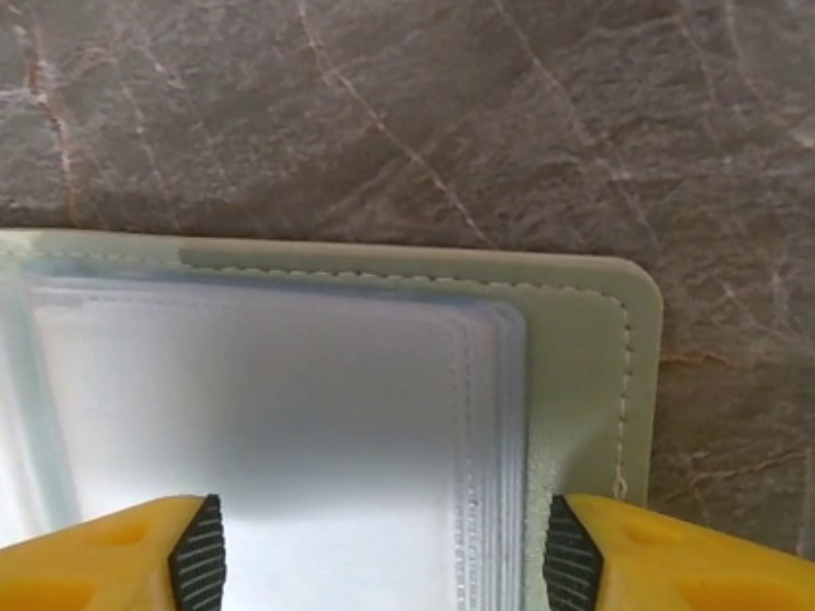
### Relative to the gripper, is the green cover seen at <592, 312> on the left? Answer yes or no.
no

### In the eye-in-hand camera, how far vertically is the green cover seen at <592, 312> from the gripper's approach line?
up 1.0 in

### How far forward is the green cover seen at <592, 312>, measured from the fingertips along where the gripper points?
0.3 in

